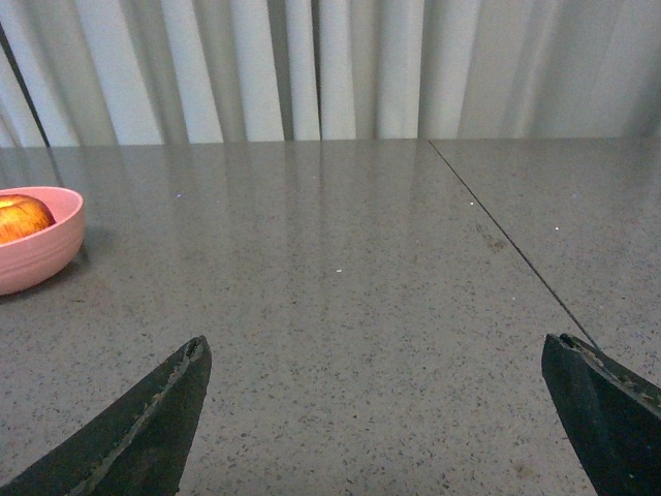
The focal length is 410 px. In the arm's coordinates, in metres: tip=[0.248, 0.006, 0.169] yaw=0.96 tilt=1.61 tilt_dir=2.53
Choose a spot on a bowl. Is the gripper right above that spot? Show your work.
Bowl: at (42, 254)
Spot straight below the gripper: below the image
Gap right in the image ≈ -0.229 m
Gap up in the image ≈ 0.195 m
Image right, in the arm's axes = (cos(yaw), sin(yaw)) = (cos(0.96), sin(0.96)) = (0.574, 0.819)
Image up, in the arm's axes = (-sin(yaw), cos(yaw)) = (-0.819, 0.574)
Move = gap right × image right + gap up × image up = -0.229 × (0.574, 0.819) + 0.195 × (-0.819, 0.574) = (-0.291, -0.076) m
Target = tip + move = (0.248, 0.006) + (-0.291, -0.076) = (-0.043, -0.070) m
Distance to move = √((-0.291)² + (-0.076)²) = 0.301 m
Lined up (within 0.02 m)? 0.301 ≥ 0.02, so no
